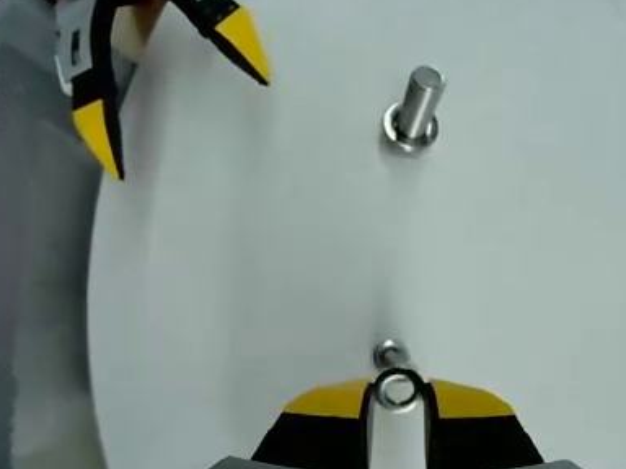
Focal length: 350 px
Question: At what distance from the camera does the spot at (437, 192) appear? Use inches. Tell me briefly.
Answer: 8.3 inches.

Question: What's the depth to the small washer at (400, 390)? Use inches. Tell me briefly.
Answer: Its depth is about 5.0 inches.

